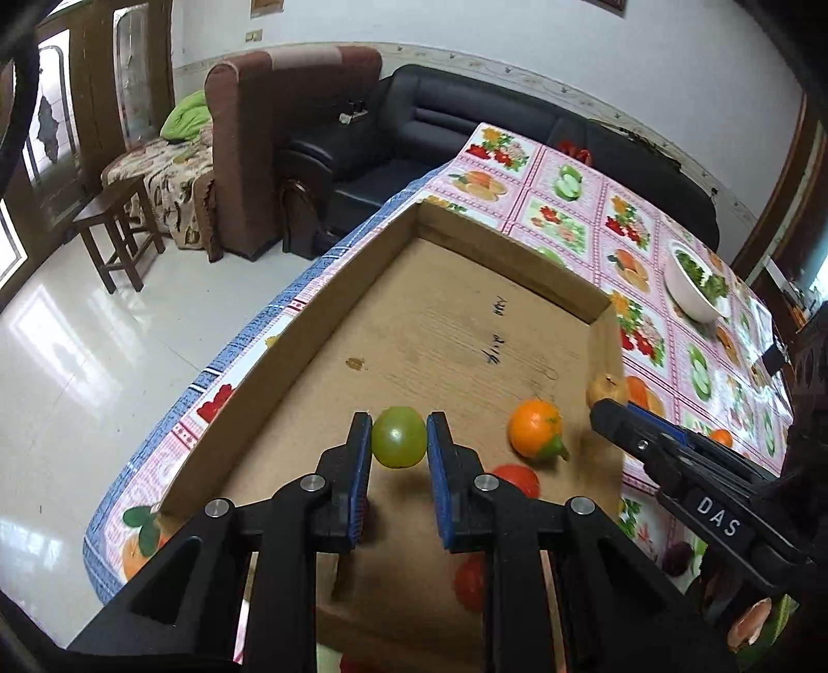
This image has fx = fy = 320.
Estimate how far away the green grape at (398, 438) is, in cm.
12.6
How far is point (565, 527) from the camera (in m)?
0.06
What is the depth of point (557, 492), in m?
0.17
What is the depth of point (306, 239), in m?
1.35
